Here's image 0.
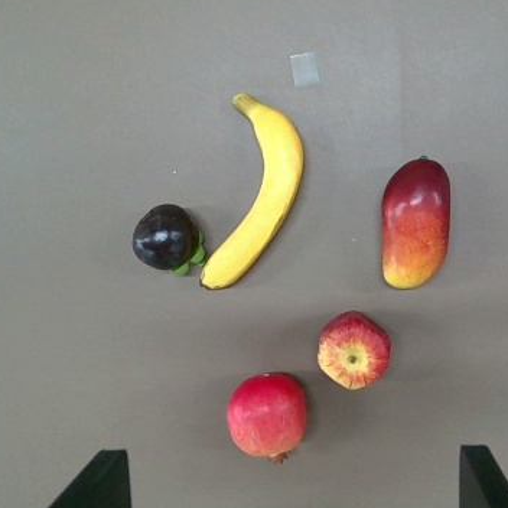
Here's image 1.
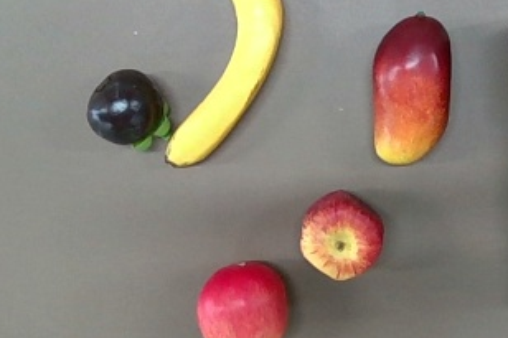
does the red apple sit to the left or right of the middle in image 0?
Right

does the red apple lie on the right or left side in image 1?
Right

